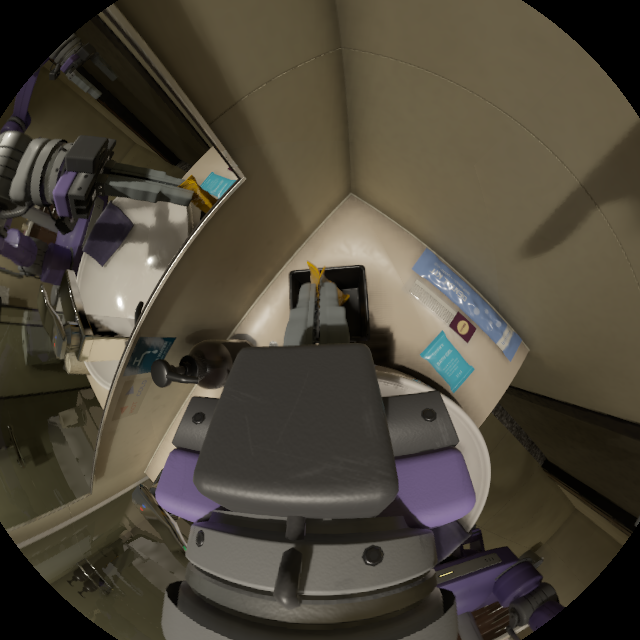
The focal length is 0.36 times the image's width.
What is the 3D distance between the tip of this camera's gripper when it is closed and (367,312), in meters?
0.079

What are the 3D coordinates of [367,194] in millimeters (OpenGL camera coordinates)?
(75, 197, -315)

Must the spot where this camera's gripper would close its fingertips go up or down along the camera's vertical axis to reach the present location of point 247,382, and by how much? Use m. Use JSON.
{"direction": "down", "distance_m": 0.032}

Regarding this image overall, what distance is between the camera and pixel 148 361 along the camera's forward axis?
0.206m

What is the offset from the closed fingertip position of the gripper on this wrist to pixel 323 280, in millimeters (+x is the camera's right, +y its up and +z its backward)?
(3, 10, -1)

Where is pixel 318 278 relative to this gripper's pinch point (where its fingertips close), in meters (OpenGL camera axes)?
(0.000, 0.009, 0.012)

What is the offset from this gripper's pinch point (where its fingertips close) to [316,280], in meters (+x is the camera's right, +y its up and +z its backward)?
(-0.002, 0.009, 0.004)

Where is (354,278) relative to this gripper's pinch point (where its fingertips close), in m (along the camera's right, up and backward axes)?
(0.043, 0.031, -0.109)

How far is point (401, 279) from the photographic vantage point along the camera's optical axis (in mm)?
325

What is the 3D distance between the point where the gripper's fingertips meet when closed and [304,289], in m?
0.018

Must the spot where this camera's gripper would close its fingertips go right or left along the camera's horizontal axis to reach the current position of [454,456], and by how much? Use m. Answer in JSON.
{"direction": "right", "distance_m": 0.034}

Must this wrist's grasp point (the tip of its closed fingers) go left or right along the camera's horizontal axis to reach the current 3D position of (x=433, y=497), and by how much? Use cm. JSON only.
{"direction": "right", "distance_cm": 2.6}

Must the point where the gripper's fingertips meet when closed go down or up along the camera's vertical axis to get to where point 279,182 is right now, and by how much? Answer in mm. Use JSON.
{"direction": "up", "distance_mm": 119}

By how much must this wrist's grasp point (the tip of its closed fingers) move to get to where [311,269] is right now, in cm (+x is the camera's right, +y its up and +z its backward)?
(-0.5, 1.6, 1.0)

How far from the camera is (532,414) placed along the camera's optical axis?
0.629 metres

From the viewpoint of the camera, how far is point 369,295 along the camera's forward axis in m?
0.330

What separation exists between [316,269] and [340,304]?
0.071 m

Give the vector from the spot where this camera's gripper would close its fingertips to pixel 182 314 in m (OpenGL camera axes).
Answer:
(-0.149, -0.014, -0.049)
